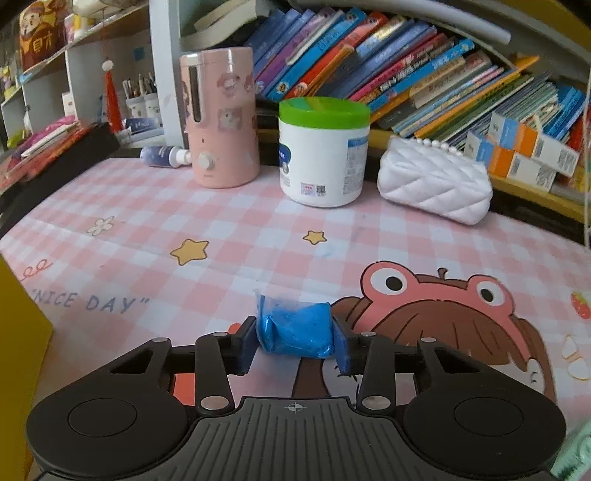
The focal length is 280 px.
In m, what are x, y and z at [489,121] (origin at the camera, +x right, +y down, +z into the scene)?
(0.267, -0.186, 0.280)

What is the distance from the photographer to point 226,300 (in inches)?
7.43

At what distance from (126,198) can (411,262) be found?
340mm

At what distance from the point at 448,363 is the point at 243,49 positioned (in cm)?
31.0

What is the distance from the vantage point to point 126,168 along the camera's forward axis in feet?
1.244

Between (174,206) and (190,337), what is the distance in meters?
0.172

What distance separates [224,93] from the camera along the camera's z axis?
23.9 cm

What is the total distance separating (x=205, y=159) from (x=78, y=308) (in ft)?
0.664

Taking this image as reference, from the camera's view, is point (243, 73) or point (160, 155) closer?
point (243, 73)

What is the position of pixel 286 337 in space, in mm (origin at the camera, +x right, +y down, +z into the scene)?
(-5, 42, 135)

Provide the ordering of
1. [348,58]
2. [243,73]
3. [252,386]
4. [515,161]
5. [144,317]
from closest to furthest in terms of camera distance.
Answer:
1. [252,386]
2. [144,317]
3. [243,73]
4. [515,161]
5. [348,58]

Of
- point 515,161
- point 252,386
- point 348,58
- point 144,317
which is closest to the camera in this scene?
point 252,386

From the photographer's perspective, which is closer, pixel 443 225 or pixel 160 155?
pixel 443 225

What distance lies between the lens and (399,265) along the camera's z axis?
0.216 meters

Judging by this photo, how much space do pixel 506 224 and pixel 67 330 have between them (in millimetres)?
469

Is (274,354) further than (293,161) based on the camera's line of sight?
No

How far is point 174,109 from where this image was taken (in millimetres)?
340

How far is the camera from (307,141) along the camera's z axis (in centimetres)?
23.2

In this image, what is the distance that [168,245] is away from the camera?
0.232m

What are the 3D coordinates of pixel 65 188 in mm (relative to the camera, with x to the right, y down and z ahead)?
(-417, -120, 354)

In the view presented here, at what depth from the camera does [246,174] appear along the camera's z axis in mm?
311

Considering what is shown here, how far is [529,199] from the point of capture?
0.896ft

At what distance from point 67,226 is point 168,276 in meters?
0.211
